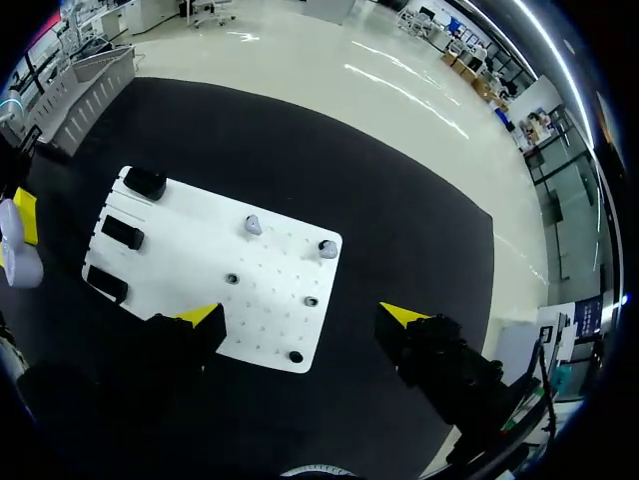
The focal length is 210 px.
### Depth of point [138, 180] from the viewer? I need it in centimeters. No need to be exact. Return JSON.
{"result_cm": 17}

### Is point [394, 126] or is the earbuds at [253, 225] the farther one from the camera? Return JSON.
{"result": "point [394, 126]"}

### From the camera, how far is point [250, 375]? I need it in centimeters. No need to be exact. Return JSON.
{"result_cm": 18}

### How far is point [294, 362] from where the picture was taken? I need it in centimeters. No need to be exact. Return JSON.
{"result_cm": 18}

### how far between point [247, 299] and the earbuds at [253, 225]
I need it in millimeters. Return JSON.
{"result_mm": 73}

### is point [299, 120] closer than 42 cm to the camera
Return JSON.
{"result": true}

